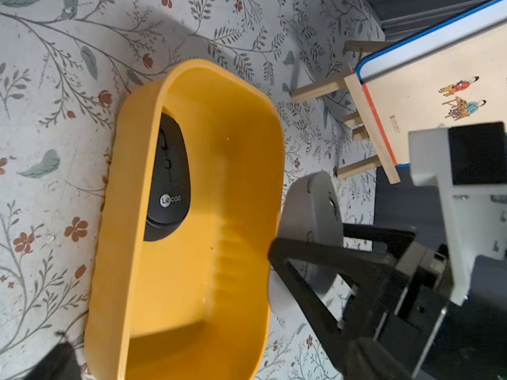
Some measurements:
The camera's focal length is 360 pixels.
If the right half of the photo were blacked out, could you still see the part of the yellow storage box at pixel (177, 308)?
Yes
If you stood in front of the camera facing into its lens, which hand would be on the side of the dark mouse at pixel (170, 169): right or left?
Right
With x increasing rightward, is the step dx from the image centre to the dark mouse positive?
No
